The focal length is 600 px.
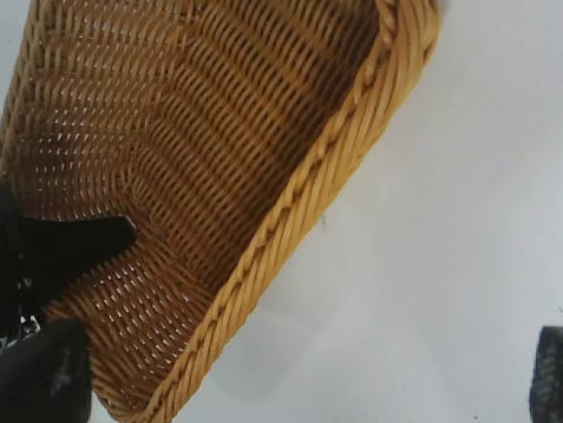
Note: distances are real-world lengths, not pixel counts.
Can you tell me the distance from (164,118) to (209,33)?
6.1cm

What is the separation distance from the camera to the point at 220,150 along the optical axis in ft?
1.135

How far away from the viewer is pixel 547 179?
24.0cm

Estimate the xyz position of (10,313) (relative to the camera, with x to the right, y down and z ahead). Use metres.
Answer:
(-0.139, 0.052, 0.321)

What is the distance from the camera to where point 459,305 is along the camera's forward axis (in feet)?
0.897

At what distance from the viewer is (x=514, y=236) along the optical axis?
0.828 feet

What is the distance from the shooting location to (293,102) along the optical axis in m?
0.306

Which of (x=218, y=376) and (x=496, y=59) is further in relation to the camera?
(x=218, y=376)

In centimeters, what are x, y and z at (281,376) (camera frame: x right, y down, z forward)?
(0.0, 9.6, 35.4)

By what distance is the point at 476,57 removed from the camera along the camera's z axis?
250 millimetres

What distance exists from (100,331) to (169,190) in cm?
9.1

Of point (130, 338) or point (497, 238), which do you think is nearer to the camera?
point (497, 238)

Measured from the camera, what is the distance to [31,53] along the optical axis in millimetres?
310

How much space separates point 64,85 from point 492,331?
0.818ft

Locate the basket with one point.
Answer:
(322, 184)

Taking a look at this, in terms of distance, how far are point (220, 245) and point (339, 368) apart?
0.099m

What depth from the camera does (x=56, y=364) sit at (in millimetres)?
107
